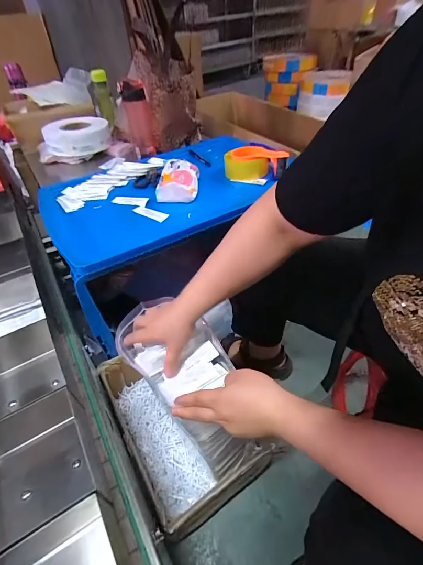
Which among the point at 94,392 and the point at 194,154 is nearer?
the point at 94,392

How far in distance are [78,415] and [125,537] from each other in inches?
6.88

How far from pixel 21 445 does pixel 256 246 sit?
464mm

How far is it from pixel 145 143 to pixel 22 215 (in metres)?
0.45

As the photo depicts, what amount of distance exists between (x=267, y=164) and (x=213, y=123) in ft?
1.93

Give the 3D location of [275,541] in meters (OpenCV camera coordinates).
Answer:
(0.126, 0.513, 0.597)

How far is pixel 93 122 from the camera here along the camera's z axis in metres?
1.07

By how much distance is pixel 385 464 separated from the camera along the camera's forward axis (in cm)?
26.3

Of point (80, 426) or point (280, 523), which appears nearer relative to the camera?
point (80, 426)

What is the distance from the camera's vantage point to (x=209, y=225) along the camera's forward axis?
0.64 m

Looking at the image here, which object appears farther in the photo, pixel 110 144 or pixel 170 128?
pixel 110 144

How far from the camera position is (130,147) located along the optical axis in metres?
1.04

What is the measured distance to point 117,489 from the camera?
0.42m

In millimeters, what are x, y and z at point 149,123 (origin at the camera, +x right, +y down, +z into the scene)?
(-193, -494, 936)

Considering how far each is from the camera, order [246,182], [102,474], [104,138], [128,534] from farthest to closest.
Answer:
1. [104,138]
2. [246,182]
3. [102,474]
4. [128,534]

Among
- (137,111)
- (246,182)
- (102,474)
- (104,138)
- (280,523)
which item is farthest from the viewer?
(104,138)

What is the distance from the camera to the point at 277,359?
0.79m

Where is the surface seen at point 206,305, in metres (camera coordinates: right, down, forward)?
(-0.007, 0.033, 0.430)

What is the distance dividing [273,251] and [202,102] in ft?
4.13

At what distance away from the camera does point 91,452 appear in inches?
17.34

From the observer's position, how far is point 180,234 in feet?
2.02

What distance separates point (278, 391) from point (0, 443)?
0.42m

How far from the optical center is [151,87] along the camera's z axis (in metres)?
0.88
